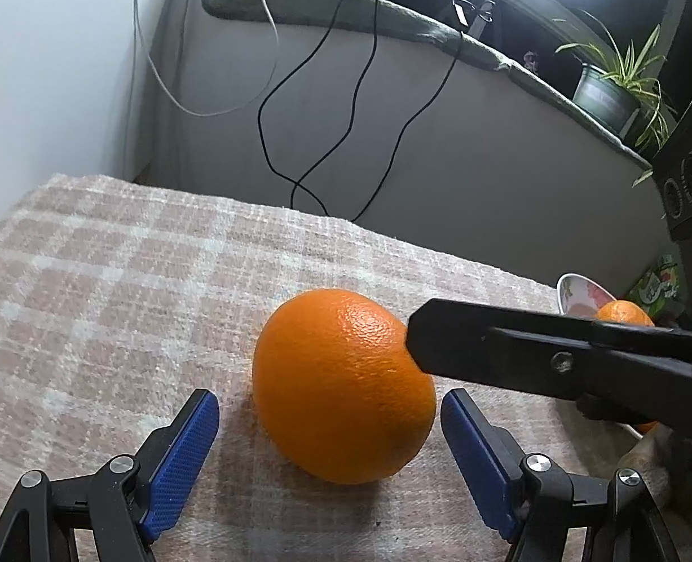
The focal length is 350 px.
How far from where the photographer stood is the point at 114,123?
1.033ft

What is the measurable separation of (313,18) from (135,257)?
379 mm

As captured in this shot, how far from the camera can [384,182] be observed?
53.8cm

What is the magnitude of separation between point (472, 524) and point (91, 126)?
1.482 ft

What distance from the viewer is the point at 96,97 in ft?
0.83

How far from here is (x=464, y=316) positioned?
79 mm

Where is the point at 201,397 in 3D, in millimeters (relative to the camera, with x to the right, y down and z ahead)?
(-48, 38, 104)

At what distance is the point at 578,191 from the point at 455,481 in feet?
2.09

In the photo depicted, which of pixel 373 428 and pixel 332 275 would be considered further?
pixel 332 275

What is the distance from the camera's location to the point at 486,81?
0.42m

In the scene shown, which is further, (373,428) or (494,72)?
(494,72)

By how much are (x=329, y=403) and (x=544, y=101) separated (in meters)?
0.57

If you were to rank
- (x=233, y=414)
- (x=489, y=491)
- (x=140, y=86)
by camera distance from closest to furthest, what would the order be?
(x=489, y=491)
(x=233, y=414)
(x=140, y=86)

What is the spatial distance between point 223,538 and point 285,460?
0.04 m

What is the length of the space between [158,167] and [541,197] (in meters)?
0.67

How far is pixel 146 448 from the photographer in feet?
0.25

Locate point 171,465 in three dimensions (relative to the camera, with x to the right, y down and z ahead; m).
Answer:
(-0.045, 0.047, 0.072)

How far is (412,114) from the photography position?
45.3 cm

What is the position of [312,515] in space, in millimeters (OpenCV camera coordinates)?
(-12, 90, 111)

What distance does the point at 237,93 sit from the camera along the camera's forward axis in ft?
1.36

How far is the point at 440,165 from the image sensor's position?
20.43 inches

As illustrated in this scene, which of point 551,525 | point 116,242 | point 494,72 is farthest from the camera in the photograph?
point 494,72
